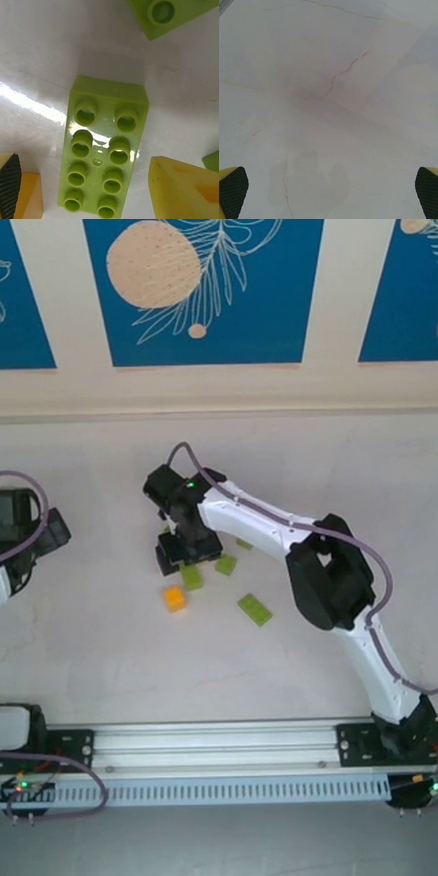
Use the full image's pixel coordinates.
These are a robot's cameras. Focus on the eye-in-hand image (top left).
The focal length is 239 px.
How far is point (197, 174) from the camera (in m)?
0.073
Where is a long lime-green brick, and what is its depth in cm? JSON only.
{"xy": [103, 148], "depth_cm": 10.2}
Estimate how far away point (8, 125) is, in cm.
12.7
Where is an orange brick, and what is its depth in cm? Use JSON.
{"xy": [30, 201], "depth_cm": 12.2}
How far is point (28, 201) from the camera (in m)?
0.120
